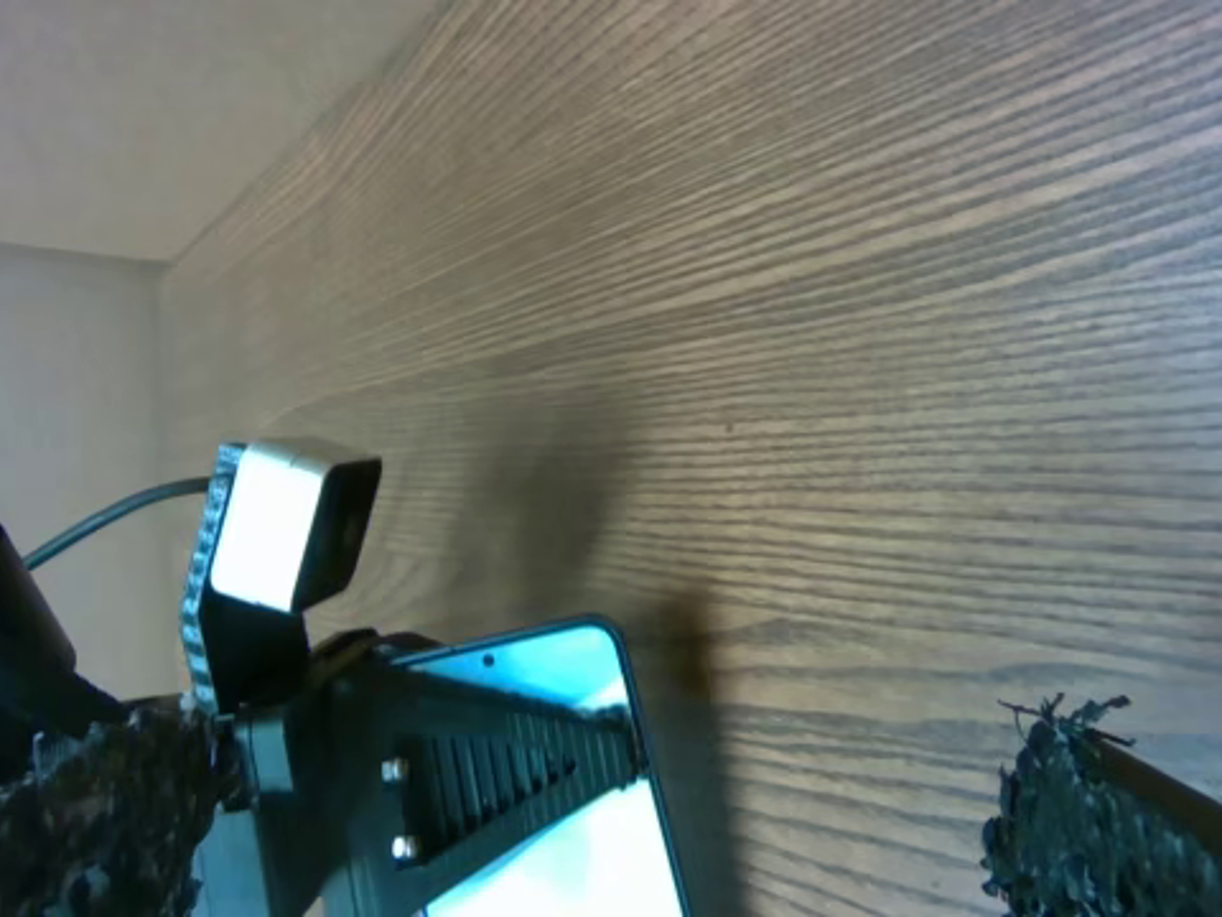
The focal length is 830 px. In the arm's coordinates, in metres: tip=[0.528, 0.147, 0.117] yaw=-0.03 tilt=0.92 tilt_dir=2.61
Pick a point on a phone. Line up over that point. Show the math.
Phone: at (574, 739)
Going straight down, the gripper lands at: (1057, 607)
Gap right in the picture ≈ -0.105 m
Gap up in the picture ≈ -0.047 m
Picture right, in the arm's axes = (cos(yaw), sin(yaw)) = (cos(-0.03), sin(-0.03)) = (1.000, -0.030)
Picture up, in the arm's axes = (-sin(yaw), cos(yaw)) = (0.030, 1.000)
Move = gap right × picture right + gap up × picture up = -0.105 × (1.000, -0.030) + (-0.047) × (0.030, 1.000) = (-0.106, -0.044) m
Target = tip + move = (0.528, 0.147) + (-0.106, -0.044) = (0.422, 0.103) m
Length of the move = √((-0.106)² + (-0.044)²) = 0.115 m
Lined up already (within 0.02 m)? 0.115 ≥ 0.02, so no
